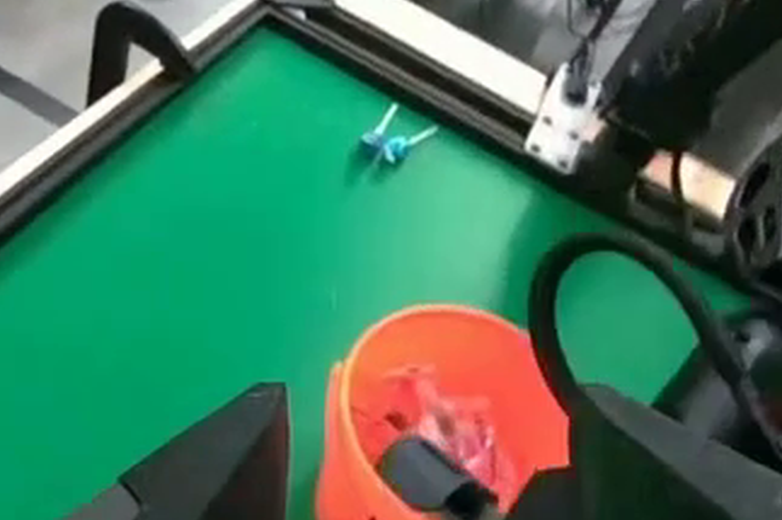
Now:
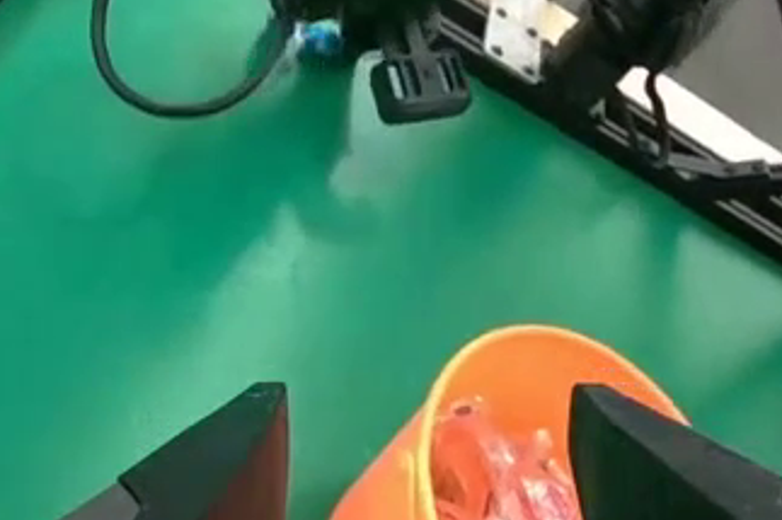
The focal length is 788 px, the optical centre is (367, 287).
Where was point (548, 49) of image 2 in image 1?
[585, 148]
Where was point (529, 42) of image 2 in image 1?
[568, 142]
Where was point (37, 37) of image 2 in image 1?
[180, 136]
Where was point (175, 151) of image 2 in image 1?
[261, 210]
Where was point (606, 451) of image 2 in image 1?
on the gripper
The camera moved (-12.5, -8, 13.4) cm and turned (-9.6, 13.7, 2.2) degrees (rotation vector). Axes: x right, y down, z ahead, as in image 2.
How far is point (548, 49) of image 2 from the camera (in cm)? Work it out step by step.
Same point in image 1: (585, 148)
Lens distortion: small
Corrected for the turn = (585, 148) rotated by (9.6, -13.7, -2.2) degrees = (388, 9)
Shift in x = 388 - 548 = -160 px
Pixels from centre = 388 - 367 = 21 px
Depth = (focal length * move right - pixels from centre * move ahead) / shift = (788 * (-12.5) - 21 * 13.4) / (-160) = (-9850 - 281.4) / (-160) = -10131.4 / (-160) = 63.3 cm
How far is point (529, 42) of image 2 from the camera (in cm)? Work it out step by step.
Same point in image 1: (568, 142)
Lens distortion: small
Corrected for the turn = (568, 142) rotated by (9.6, -13.7, -2.2) degrees = (371, 2)
Shift in x = 371 - 529 = -158 px
Pixels from centre = 371 - 367 = 4 px
Depth = (focal length * move right - pixels from centre * move ahead) / shift = (788 * (-12.5) - 4 * 13.4) / (-158) = (-9850 - 53.6) / (-158) = -9903.6 / (-158) = 62.7 cm
